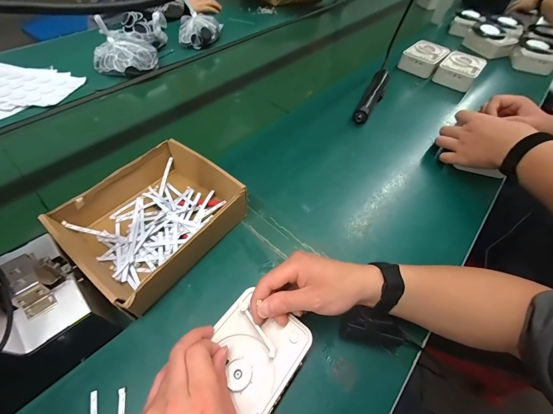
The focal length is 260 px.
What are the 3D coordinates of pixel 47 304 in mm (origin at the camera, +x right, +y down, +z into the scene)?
(-228, 97, 259)

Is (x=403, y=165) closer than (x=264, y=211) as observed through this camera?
No

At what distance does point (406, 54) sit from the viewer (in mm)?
734

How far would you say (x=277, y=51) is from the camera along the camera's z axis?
111.7cm

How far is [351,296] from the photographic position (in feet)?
0.915

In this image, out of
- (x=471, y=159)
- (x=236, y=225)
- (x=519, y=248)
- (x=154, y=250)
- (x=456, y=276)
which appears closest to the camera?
(x=456, y=276)

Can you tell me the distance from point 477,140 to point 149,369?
1.993 ft

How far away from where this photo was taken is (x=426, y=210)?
18.91 inches

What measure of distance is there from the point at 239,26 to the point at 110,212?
90.4 centimetres

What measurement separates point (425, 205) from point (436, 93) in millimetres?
408

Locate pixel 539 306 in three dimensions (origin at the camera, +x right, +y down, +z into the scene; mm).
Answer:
(292, 111, 288)

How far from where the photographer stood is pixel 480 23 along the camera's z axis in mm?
853

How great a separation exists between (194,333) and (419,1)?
1.560m

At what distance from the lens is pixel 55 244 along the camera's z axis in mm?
301

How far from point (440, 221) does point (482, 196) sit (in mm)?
110

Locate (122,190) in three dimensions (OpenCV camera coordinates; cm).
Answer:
(-24.5, -2.6, 41.4)

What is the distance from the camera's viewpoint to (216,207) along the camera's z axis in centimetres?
42.0

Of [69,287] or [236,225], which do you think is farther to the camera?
[236,225]

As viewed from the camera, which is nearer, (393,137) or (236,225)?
(236,225)

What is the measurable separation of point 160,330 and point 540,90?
1.201 m

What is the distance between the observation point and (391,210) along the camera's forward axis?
45.6 centimetres

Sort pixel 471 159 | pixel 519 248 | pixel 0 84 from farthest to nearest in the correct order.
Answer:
1. pixel 0 84
2. pixel 519 248
3. pixel 471 159

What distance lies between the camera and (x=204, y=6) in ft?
3.292
